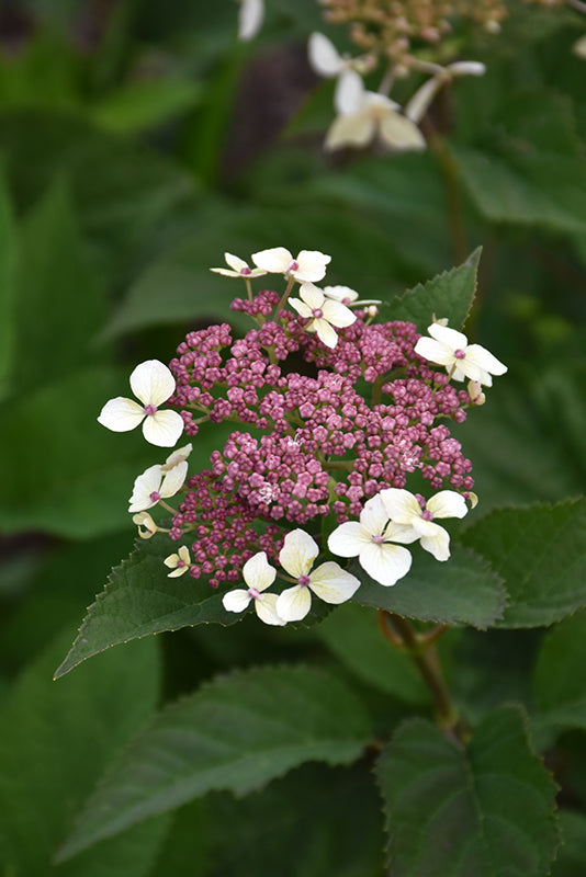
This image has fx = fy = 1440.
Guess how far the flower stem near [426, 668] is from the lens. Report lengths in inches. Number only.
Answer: 17.9
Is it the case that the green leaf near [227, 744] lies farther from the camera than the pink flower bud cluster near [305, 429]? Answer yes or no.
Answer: Yes.
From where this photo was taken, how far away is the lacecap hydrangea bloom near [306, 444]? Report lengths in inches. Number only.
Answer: 14.9
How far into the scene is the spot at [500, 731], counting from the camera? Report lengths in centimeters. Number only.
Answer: 43.8
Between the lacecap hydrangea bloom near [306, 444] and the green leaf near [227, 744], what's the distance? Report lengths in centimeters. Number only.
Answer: 12.3
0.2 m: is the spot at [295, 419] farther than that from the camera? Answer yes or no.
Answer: Yes.
